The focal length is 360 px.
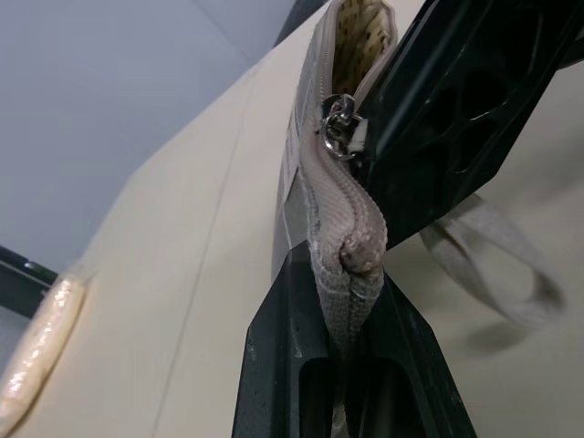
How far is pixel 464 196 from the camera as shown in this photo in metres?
0.077

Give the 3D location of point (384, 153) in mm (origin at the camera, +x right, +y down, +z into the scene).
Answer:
(17, -13, 68)

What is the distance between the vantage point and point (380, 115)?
2.71 inches

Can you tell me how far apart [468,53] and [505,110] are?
0.014 metres

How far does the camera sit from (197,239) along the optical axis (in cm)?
33.6

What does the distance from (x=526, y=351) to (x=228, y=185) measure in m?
0.309

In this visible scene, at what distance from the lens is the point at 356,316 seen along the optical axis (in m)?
0.061

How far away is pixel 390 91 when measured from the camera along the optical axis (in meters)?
0.067

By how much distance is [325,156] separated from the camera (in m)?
0.076

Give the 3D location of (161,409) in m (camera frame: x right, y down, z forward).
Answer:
(-0.080, 0.115, 0.216)

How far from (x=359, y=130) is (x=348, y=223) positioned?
24 millimetres

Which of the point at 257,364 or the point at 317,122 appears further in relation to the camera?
the point at 317,122

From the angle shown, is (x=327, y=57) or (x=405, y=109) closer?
(x=405, y=109)

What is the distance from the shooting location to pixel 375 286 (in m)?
0.061

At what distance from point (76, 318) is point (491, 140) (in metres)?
0.504

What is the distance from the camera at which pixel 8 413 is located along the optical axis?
368 millimetres

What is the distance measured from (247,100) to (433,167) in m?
0.500

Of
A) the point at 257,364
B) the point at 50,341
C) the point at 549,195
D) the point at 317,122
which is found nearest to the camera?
the point at 257,364

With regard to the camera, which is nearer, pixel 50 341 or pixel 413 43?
pixel 413 43

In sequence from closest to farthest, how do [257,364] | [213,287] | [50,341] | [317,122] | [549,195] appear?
[257,364] < [317,122] < [549,195] < [213,287] < [50,341]

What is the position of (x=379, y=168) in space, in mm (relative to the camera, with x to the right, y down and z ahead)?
(17, -10, 69)

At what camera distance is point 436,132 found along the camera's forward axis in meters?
0.067
